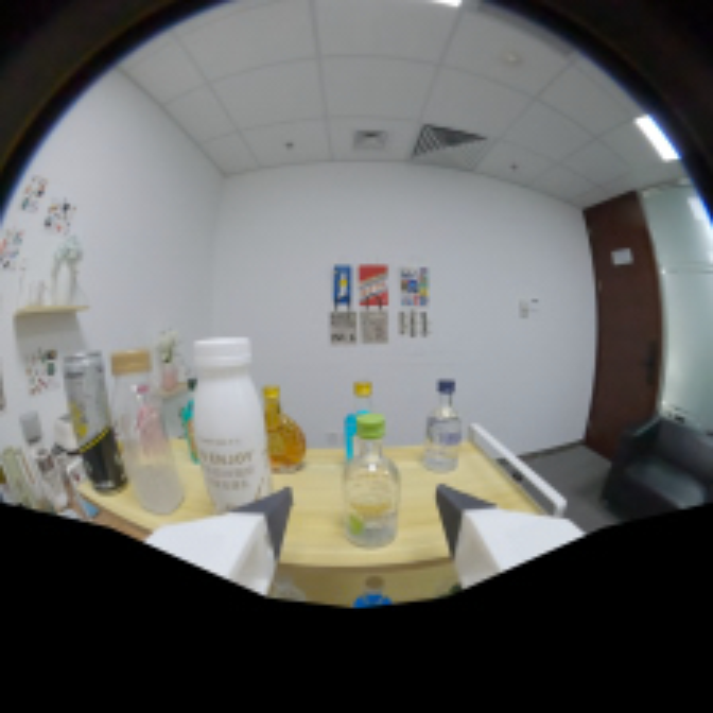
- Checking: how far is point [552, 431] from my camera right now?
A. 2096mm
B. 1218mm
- A
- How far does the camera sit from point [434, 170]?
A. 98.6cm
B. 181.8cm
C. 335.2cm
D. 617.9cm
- B
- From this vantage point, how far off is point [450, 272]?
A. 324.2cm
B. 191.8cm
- B
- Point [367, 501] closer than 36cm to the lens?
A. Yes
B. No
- A
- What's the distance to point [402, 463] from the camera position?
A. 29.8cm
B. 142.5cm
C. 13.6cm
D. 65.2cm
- A
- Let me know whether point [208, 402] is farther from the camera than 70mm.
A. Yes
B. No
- A
